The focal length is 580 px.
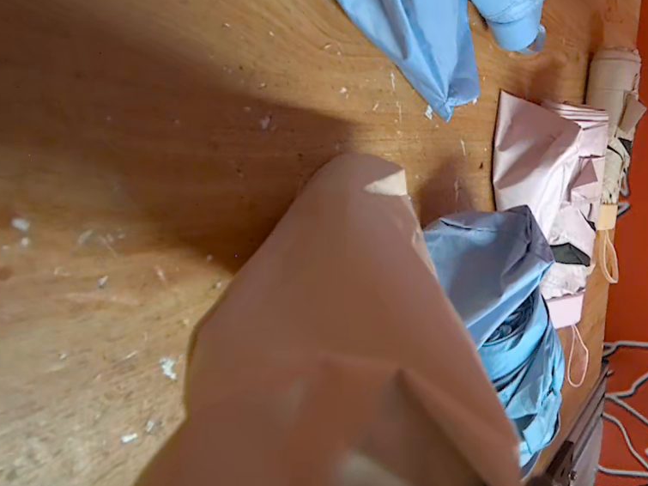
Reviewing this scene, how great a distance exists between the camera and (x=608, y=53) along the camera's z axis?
1.530 ft

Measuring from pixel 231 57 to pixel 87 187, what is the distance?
5.2 centimetres

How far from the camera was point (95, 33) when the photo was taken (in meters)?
0.16

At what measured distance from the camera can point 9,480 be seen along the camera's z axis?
16.7 centimetres

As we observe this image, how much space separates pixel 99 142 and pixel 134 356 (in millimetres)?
55

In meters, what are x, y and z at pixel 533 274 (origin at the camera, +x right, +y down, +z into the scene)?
(0.099, 0.015, 0.263)

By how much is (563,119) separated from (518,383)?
15.8 centimetres

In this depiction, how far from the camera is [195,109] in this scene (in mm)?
181

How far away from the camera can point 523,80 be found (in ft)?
1.21

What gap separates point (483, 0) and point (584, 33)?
26.0cm

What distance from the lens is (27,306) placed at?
160mm

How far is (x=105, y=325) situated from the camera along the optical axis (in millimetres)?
175

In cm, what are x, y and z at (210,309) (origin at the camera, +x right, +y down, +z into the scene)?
(-3.0, 1.8, 19.9)

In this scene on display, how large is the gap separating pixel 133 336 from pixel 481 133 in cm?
21.8

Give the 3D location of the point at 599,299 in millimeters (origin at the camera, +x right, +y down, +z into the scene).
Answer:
(341, 70, 671)

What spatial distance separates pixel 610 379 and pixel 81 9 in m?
0.84

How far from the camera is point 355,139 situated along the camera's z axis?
0.774ft

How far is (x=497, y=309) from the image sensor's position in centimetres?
28.0
